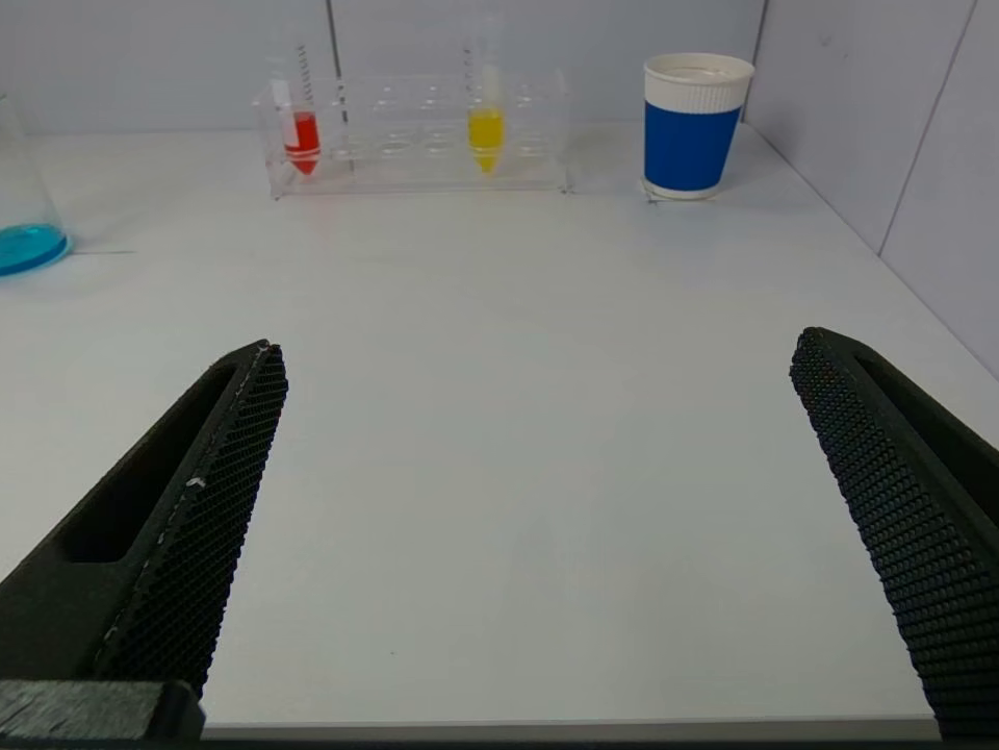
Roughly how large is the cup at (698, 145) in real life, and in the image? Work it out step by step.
Real size: about 10.9 cm
Opposite edges: (698, 198), (699, 53)
Apparent size = sqrt((699 - 698)^2 + (198 - 53)^2) = 145 px
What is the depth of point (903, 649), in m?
0.230
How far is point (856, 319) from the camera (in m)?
0.392
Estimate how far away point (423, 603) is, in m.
0.249
